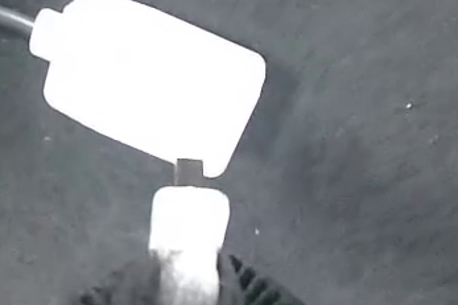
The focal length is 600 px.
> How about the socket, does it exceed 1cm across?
yes
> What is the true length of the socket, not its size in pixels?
I'd put the socket at 5.7cm.
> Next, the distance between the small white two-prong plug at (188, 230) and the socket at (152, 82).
Estimated: 3.8cm.
